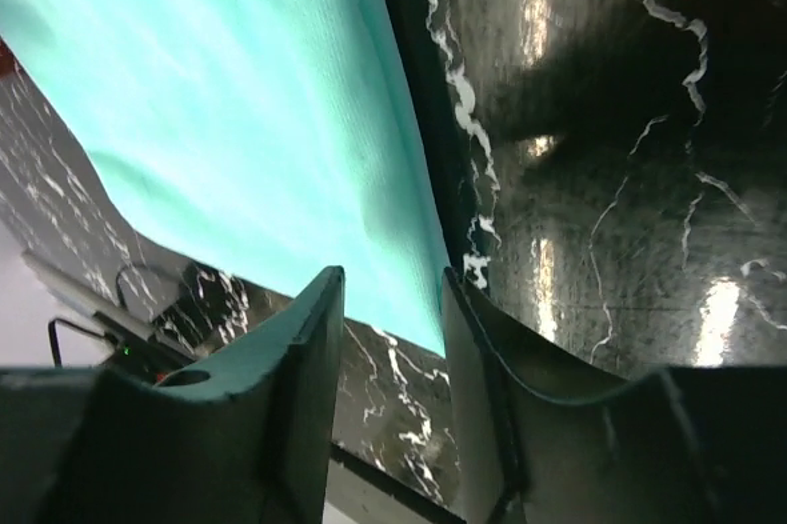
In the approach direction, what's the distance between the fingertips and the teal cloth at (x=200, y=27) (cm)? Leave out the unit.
6.3
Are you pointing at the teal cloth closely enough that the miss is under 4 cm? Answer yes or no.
no
